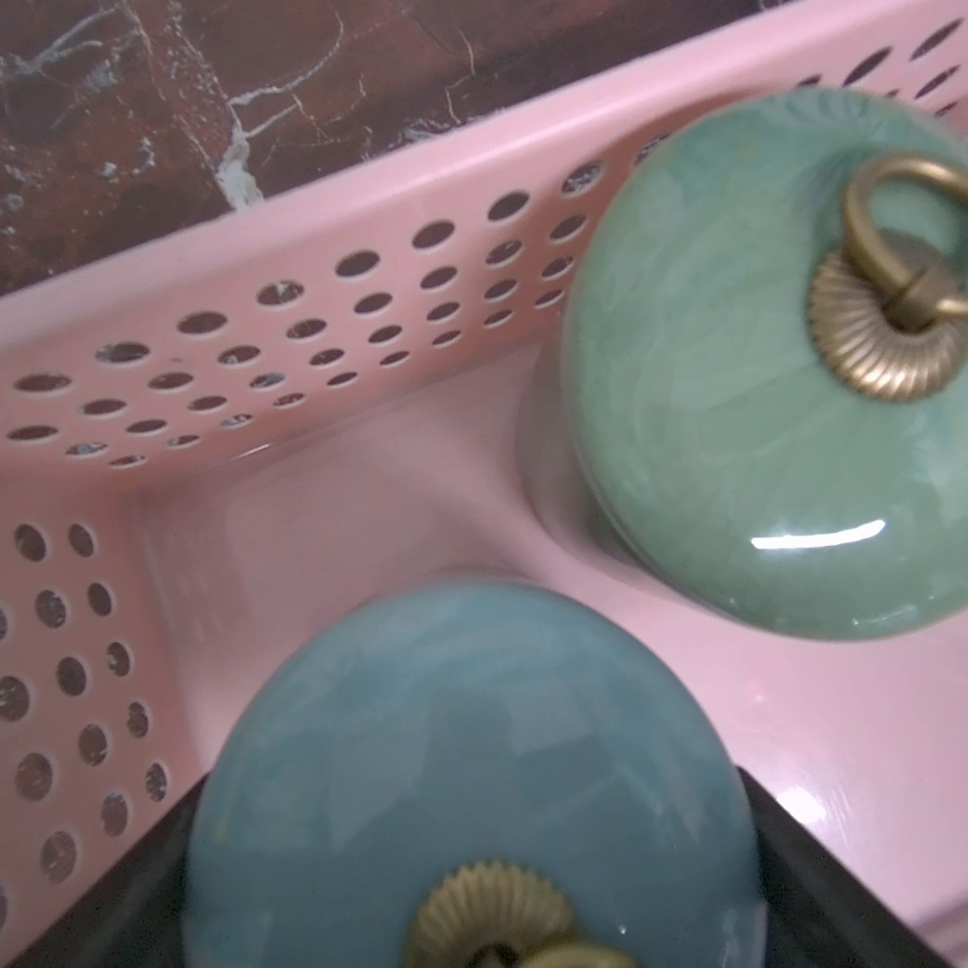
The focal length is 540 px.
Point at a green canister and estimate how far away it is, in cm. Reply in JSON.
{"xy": [812, 402], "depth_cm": 7.2}
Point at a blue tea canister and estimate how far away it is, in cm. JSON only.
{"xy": [469, 755], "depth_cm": 6.8}
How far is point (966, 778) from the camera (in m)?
0.158
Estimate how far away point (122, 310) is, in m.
0.086
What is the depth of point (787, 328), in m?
0.072
